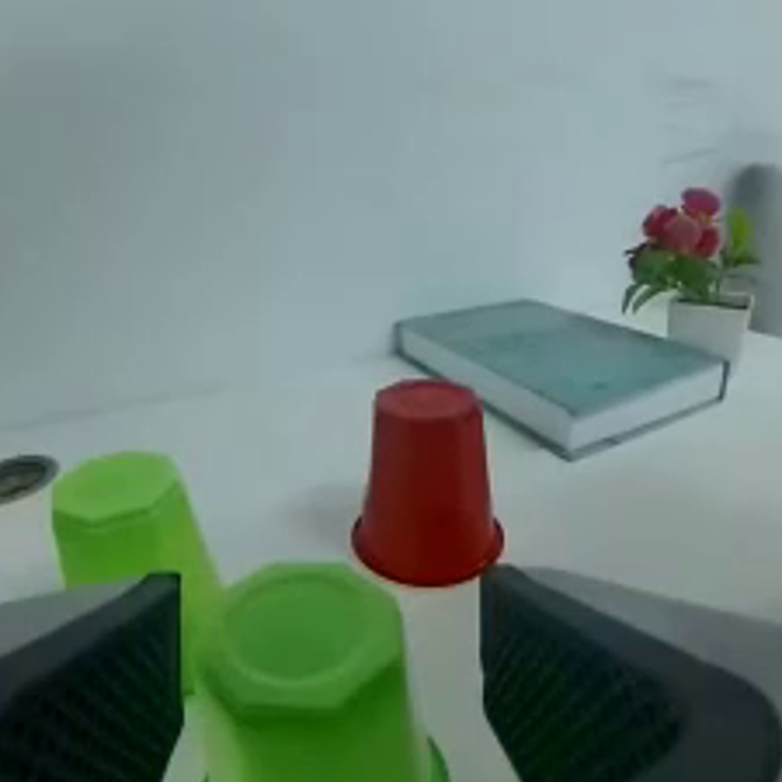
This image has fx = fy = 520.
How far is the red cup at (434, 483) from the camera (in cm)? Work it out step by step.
Physical size ≈ 5.1 cm
Edges: (370, 472), (486, 493)
Size in the image = √((486 − 370)² + (493 − 472)²) = 118 px
Depth = focal length × physical size / size in the image = 520 × 5.1 / 118 = 22.5 cm
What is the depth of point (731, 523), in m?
0.23
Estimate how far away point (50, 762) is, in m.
0.05
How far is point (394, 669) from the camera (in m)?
0.08
